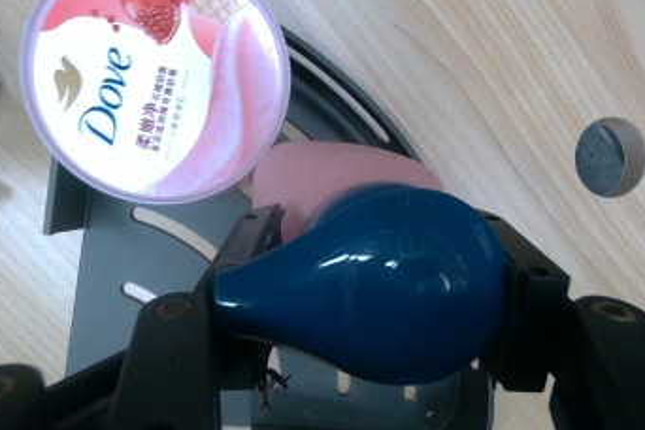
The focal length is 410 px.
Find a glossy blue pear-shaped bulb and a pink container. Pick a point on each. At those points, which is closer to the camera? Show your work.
Glossy blue pear-shaped bulb: pixel (378, 293), depth ~ 7.5 cm
Pink container: pixel (155, 70), depth ~ 14.9 cm
Comparison: 7.5 < 14.9
Closer to the camera: glossy blue pear-shaped bulb
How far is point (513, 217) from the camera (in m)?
0.248
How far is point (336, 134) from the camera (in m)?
0.230
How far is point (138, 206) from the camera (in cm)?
21.9
